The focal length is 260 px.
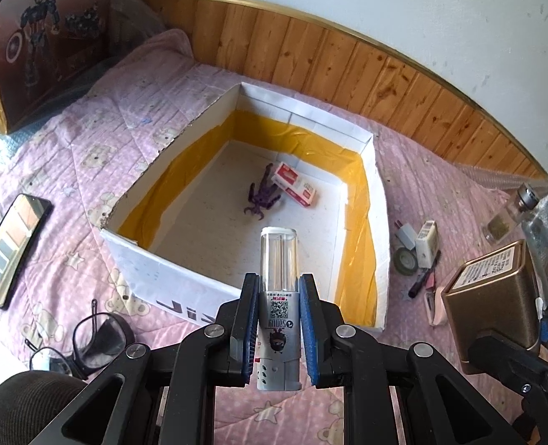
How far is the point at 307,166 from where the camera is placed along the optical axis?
1.407ft

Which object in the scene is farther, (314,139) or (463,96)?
(463,96)

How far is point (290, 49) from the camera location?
57.6 centimetres

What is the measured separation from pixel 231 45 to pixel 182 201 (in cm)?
53.9

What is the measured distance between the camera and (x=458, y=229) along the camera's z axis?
0.483 metres

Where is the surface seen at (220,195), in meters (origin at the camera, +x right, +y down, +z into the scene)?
(-0.076, -0.038, 0.359)

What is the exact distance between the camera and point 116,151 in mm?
358

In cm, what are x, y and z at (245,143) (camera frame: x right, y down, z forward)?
(-5.0, -13.5, 42.6)

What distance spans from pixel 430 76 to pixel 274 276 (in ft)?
2.380

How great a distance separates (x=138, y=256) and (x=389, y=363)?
6.28 inches

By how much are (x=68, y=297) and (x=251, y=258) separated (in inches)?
9.07

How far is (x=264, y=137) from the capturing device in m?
0.409

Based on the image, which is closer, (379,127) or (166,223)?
(166,223)

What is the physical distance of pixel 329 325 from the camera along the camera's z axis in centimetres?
8.6

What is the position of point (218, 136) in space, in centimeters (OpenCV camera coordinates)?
(-8.3, -12.8, 36.2)

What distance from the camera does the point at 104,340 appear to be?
0.196 metres

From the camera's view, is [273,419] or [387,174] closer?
[273,419]

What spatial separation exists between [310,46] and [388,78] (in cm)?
22.8

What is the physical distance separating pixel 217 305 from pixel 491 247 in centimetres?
67.3

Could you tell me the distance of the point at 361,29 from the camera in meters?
0.495

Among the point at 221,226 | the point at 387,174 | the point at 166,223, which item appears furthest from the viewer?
the point at 387,174

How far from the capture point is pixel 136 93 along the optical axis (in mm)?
473

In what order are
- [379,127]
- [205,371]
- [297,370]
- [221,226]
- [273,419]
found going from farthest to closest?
1. [379,127]
2. [221,226]
3. [273,419]
4. [297,370]
5. [205,371]
